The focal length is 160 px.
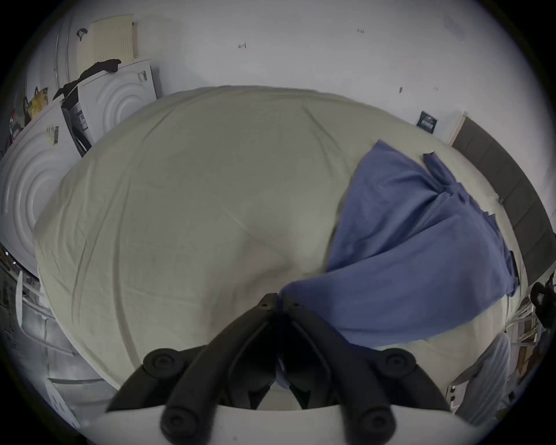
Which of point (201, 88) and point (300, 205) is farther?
point (201, 88)

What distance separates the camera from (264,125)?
1.012 feet

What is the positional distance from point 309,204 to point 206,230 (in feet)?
0.389

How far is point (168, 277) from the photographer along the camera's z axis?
0.423 ft

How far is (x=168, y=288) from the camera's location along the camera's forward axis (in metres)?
0.123

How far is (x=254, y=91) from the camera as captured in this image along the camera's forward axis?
0.544 metres

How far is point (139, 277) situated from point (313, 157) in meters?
0.283

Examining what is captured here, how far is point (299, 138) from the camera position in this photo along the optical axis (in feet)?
0.920

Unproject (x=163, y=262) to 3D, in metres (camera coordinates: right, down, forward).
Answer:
(-0.115, 0.039, 0.136)

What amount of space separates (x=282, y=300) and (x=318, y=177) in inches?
6.74

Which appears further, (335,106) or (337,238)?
(335,106)

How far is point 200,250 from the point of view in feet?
0.484

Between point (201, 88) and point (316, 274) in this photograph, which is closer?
point (316, 274)

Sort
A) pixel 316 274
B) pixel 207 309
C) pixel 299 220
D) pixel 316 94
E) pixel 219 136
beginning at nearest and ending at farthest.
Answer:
pixel 207 309
pixel 316 274
pixel 299 220
pixel 219 136
pixel 316 94

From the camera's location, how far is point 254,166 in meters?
0.223

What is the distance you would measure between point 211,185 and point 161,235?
0.292ft

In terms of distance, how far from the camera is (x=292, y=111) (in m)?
0.384

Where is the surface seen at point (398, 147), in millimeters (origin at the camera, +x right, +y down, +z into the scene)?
(313, -197, 327)

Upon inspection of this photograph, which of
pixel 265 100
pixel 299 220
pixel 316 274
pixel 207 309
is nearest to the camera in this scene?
pixel 207 309

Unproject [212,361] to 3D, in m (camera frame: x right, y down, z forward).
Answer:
(-0.024, 0.050, 0.043)

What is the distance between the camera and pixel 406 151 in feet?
1.072

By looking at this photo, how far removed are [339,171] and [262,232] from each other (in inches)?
6.03

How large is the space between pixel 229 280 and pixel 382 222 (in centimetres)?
17.9
